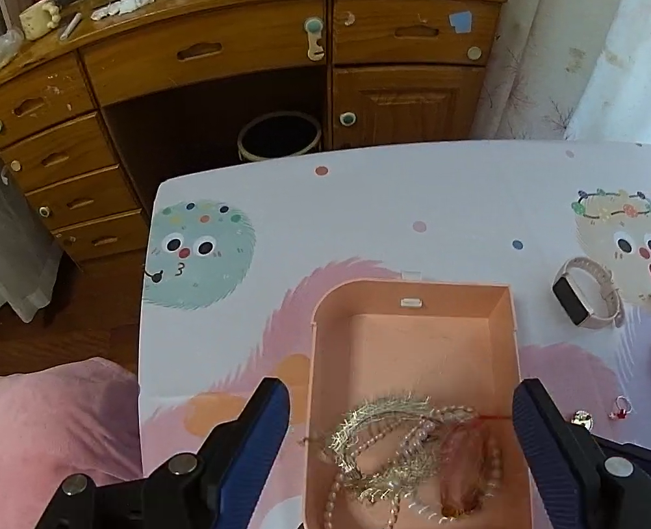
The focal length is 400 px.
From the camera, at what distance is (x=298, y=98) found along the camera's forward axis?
42.13 inches

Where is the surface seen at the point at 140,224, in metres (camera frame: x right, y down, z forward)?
(-0.513, -0.112, 1.013)

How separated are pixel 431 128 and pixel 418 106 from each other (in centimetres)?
7.4

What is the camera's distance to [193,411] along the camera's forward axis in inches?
10.40

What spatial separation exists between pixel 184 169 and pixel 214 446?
1.262 meters

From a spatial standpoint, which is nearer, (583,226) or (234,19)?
(583,226)

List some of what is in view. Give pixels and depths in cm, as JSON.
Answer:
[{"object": "box", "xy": [418, 357], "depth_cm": 27.4}, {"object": "desk", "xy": [243, 32], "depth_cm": 64.0}]

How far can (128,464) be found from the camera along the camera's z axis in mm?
422

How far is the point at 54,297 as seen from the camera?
1091 millimetres

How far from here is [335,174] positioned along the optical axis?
15.23 inches

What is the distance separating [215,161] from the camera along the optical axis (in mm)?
1267

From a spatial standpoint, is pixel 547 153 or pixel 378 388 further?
pixel 547 153

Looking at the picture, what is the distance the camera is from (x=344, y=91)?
77.6 cm

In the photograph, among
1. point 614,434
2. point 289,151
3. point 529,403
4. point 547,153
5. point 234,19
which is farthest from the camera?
point 289,151

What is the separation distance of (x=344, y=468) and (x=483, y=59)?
0.810 meters

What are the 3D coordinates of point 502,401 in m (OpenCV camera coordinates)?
(0.115, 0.091, 0.235)

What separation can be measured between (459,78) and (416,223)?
1.923 ft

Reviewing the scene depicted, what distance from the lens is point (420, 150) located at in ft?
1.323
